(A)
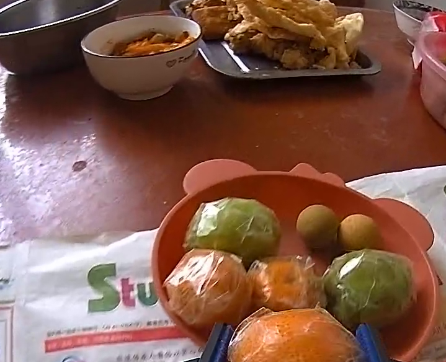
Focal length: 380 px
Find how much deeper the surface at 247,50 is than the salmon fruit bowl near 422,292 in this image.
10 in
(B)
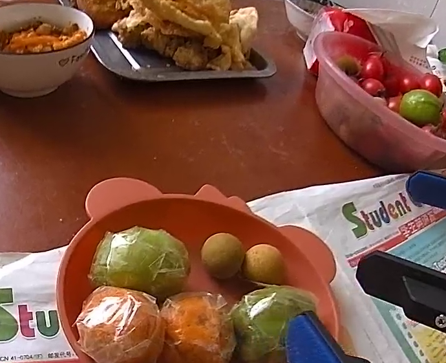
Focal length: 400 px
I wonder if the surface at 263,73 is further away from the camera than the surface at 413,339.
yes
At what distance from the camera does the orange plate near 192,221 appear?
10 in
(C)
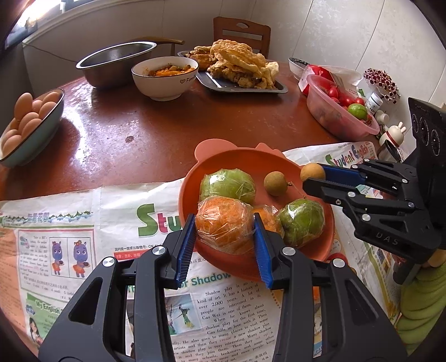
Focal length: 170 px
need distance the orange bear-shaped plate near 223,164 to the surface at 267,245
4 in
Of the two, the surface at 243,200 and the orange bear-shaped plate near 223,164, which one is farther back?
the orange bear-shaped plate near 223,164
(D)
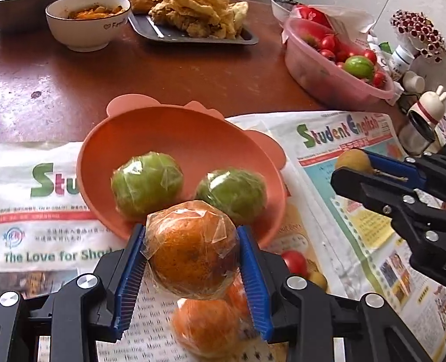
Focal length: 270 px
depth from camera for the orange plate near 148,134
9 in
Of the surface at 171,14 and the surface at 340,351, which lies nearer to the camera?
the surface at 340,351
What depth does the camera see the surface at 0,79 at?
9 in
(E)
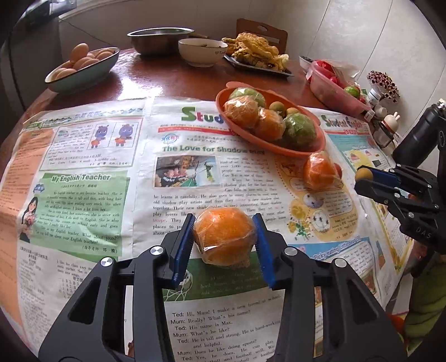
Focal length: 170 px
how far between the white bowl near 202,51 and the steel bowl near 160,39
5 in
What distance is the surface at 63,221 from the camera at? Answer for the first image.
10 in
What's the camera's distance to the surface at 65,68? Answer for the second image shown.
12 in
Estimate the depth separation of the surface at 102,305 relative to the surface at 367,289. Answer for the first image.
1 in
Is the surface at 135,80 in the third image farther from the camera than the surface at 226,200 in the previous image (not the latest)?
yes
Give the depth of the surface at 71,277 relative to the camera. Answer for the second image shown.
7 in
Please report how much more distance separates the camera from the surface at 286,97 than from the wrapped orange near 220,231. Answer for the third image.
10 in
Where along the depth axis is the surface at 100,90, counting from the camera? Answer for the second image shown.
14 in
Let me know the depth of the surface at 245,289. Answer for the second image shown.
9 in
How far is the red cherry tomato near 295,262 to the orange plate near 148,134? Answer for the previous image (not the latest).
6 in
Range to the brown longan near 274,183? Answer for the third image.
7 in
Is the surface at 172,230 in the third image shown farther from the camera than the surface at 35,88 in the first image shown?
no
